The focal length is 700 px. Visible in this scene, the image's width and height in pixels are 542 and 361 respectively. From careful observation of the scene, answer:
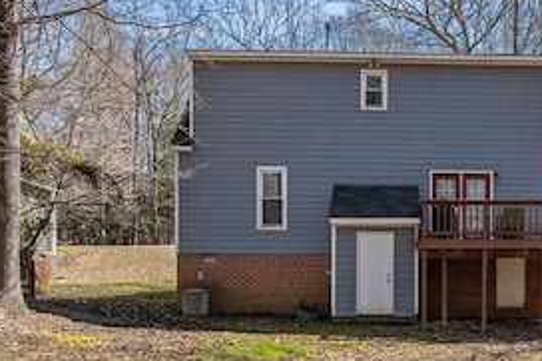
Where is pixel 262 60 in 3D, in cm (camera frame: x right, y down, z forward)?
(-13, -269, 1624)

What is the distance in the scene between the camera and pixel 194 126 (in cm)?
1645

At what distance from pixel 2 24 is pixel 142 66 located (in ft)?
39.9

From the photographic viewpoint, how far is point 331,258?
51.8 feet

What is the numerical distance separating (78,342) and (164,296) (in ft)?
27.3

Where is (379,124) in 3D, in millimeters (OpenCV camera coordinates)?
(2529, -1289, 15981)

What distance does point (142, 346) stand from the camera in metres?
11.1

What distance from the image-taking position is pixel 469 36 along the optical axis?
89.9ft

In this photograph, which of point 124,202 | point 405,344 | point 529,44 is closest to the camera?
point 405,344

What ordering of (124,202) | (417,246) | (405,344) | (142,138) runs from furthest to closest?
(142,138) → (124,202) → (417,246) → (405,344)

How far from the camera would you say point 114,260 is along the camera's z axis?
27.0m

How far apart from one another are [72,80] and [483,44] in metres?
15.7

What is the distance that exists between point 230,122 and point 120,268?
11162 millimetres

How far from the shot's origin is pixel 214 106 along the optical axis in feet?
54.0

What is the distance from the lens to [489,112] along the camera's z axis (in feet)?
51.1

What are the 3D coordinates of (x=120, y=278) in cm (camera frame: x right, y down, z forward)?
(-479, 324, 2409)

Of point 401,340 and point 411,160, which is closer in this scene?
point 401,340

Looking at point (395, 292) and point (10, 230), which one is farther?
point (395, 292)

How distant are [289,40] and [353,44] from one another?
4.28 meters

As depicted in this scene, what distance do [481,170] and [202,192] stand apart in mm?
6402

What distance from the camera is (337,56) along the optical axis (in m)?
15.9

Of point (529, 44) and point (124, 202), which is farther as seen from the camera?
point (529, 44)

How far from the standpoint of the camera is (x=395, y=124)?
52.2 ft
